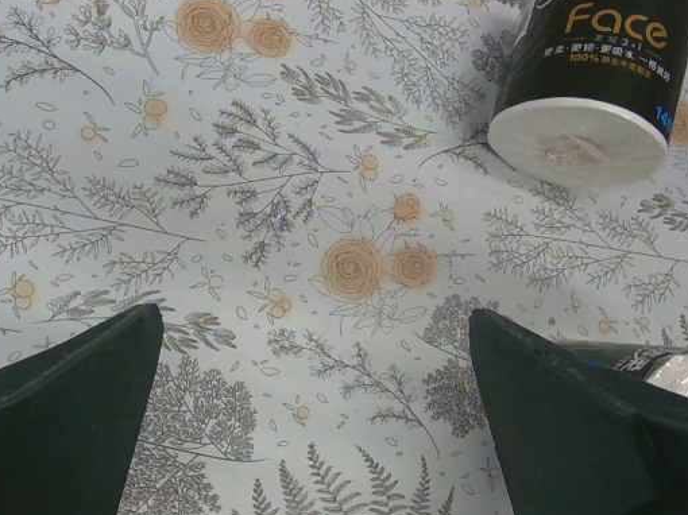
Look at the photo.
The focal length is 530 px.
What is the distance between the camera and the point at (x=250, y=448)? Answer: Its depth is about 12 inches.
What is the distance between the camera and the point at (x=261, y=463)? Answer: Its depth is about 12 inches.
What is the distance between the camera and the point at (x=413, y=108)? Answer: Its depth is about 14 inches.
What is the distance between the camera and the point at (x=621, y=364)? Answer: Its depth is about 11 inches.
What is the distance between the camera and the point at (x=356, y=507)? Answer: Its depth is about 13 inches.
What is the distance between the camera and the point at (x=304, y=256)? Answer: Its depth is about 13 inches.
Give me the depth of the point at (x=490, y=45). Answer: Its depth is about 15 inches.
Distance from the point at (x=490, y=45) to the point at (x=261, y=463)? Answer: Around 13 inches, point to point.
